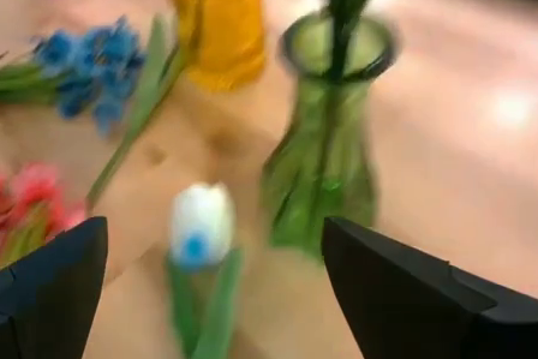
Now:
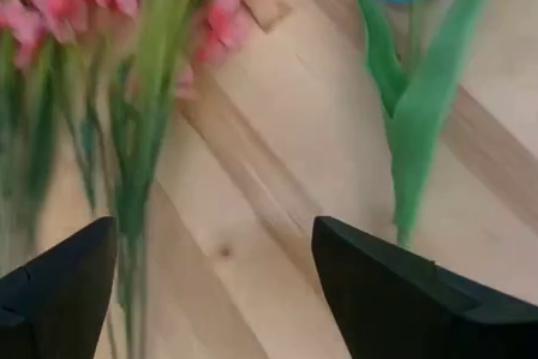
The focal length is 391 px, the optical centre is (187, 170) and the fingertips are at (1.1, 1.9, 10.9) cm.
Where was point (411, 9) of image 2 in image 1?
[200, 278]
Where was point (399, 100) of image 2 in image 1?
[194, 351]
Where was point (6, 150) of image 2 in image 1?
out of view
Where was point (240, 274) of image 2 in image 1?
out of view
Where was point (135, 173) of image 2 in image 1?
out of view
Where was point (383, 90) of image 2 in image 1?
[183, 343]
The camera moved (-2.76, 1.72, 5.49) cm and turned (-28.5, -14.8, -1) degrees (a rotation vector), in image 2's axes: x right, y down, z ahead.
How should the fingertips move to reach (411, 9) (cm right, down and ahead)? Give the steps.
Same point in image 1: (200, 278)
Lens distortion: small
With the camera's turn undone = (200, 278) rotated by (28.5, 14.8, 1) degrees = (306, 80)
Parallax in x = 306 - 411 = -105 px
Pixels from centre = 306 - 187 = 119 px
Depth = (focal length * move right - pixels from centre * move ahead) / parallax = (391 * (-2.76) - 119 * 5.49) / (-105) = (-1079.16 - 653.31) / (-105) = -1732.47 / (-105) = 16.5 cm
Right of the camera: about 9.6 cm
Down from the camera: about -6.9 cm
From the fingertips = (right, down, depth) - fingertips = (9.6, -6.9, 16.5) - (1.1, 1.9, 10.9) = (8.5, -8.8, 5.6) cm
If I closed now, would that point be between the fingertips? no
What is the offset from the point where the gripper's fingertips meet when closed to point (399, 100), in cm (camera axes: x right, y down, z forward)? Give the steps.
Same point in image 1: (194, 351)
Lens distortion: small
With the camera's turn undone = (194, 351) rotated by (28.5, 14.8, 1) degrees = (293, 148)
Parallax in x = 293 - 399 = -106 px
Pixels from centre = 293 - 187 = 106 px
Depth = (focal length * move right - pixels from centre * move ahead) / parallax = (391 * (-2.76) - 106 * 5.49) / (-106) = (-1079.16 - 581.94) / (-106) = -1661.1 / (-106) = 15.7 cm
Right of the camera = (x - centre x) * depth / focal length = (399 - 187) * 15.7 / 391 = 8.5 cm
Down from the camera = (y - centre y) * depth / focal length = (100 - 170) * 15.7 / 391 = -2.8 cm
From the fingertips = (right, down, depth) - fingertips = (8.5, -2.8, 15.7) - (1.1, 1.9, 10.9) = (7.4, -4.7, 4.8) cm
If I closed now, would that point be between the fingertips? no
